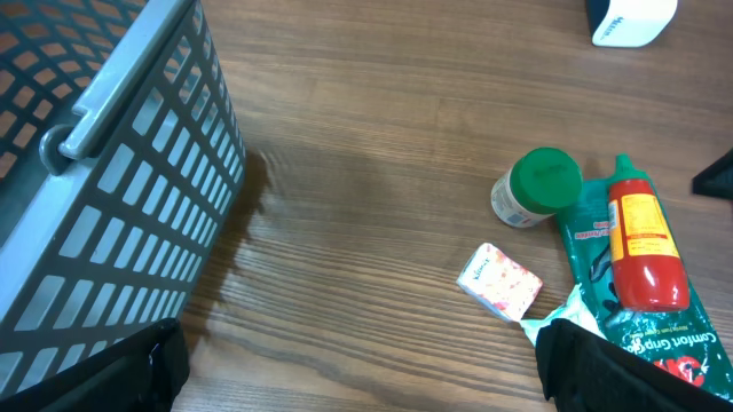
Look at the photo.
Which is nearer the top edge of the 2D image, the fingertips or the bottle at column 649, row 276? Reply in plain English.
The bottle at column 649, row 276 is closer to the top edge than the fingertips.

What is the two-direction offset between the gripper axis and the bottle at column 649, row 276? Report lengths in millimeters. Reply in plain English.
You'd move 282mm right and 152mm down.

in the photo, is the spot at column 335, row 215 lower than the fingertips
No.

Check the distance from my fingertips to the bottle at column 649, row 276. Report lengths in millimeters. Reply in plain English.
About 394mm.

